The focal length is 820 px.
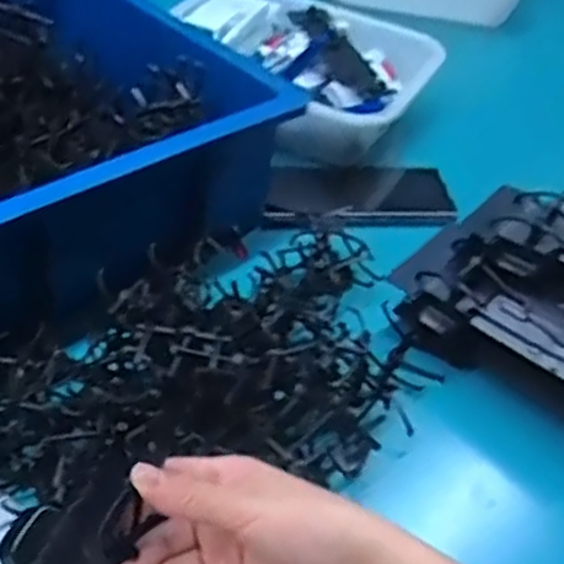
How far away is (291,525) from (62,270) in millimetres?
252

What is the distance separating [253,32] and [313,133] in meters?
0.137

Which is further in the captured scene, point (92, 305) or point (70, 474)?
point (92, 305)

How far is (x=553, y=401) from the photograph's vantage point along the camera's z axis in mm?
493

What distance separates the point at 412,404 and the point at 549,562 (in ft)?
0.487

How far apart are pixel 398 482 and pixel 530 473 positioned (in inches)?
3.33

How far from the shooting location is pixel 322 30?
0.738 m

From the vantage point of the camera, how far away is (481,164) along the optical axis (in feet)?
3.095

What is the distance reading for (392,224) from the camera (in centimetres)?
61.9

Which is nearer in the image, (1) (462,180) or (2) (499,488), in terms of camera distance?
(2) (499,488)

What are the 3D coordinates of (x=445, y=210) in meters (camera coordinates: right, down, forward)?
(0.129, -0.055, 0.667)

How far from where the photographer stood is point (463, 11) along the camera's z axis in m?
0.919

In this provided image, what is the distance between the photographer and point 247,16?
0.722 m

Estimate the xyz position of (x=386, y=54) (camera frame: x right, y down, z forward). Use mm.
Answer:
(94, -207, 781)

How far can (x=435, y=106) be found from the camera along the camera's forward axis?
0.978 meters

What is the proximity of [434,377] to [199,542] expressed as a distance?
23.9cm

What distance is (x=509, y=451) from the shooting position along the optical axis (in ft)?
1.765

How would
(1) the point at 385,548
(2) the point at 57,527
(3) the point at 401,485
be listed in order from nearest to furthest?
(1) the point at 385,548, (2) the point at 57,527, (3) the point at 401,485

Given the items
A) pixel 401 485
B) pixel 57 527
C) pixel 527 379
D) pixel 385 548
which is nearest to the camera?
pixel 385 548

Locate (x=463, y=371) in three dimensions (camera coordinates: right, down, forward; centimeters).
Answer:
(11.7, 5.9, 53.4)

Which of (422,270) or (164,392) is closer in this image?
(164,392)

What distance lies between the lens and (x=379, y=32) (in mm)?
776

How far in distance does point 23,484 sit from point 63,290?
0.416 ft
